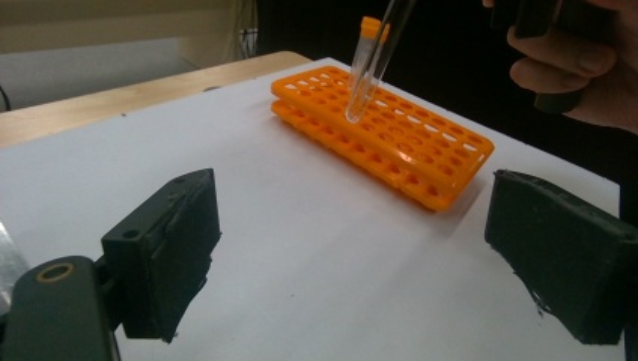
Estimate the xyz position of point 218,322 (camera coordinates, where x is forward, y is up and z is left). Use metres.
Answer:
(0.207, -0.091, 0.063)

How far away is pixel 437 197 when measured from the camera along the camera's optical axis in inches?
12.35

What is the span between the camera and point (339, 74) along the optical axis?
44.2cm

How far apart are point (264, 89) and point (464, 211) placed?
31.3cm

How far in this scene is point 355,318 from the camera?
0.746 ft

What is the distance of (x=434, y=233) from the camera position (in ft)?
1.009

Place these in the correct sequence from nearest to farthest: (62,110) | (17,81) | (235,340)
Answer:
(235,340)
(62,110)
(17,81)

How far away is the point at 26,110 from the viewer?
1.219 ft

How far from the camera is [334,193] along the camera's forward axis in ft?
1.068

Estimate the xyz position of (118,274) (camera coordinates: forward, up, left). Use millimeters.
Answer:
(64, -18, 39)

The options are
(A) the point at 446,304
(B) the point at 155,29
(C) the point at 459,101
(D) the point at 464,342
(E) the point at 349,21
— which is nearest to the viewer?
(D) the point at 464,342

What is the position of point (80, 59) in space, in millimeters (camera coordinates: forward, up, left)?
(1894, 710, 1393)

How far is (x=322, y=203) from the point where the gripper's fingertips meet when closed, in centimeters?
20.0

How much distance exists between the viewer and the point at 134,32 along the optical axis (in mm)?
1415

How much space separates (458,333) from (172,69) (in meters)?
2.182

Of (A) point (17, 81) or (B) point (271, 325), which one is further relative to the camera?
(A) point (17, 81)

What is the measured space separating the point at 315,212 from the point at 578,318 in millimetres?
237

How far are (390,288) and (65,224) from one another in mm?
249

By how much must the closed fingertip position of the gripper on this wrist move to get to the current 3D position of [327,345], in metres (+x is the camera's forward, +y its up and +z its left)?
(0.098, -0.104, 0.004)

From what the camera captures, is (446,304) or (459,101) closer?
(446,304)

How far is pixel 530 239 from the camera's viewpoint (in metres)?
0.083

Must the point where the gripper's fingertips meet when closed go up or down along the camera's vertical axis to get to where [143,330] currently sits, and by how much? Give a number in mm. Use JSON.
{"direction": "down", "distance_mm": 29}

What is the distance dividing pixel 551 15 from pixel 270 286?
24.0cm

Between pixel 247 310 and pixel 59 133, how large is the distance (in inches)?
10.55

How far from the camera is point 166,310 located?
0.226ft

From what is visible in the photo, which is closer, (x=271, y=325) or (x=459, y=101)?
(x=271, y=325)

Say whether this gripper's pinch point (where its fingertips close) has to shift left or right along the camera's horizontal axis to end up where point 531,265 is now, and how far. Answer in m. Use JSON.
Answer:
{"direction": "right", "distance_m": 0.045}
